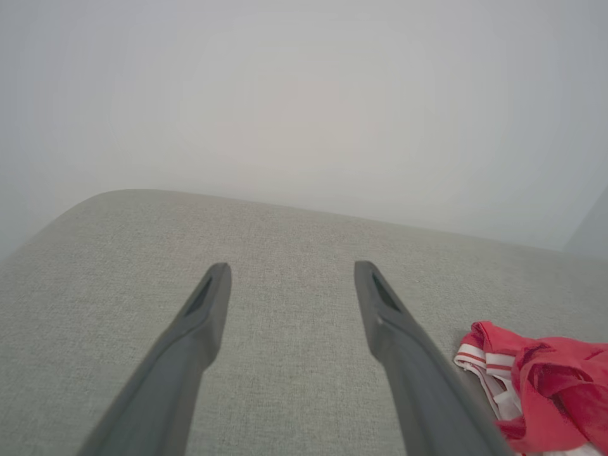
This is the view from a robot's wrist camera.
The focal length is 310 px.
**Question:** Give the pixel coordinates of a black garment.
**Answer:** I can't answer that: there isn't a black garment in the photo.

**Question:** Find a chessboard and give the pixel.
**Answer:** This image doesn't seem to have a chessboard in it.

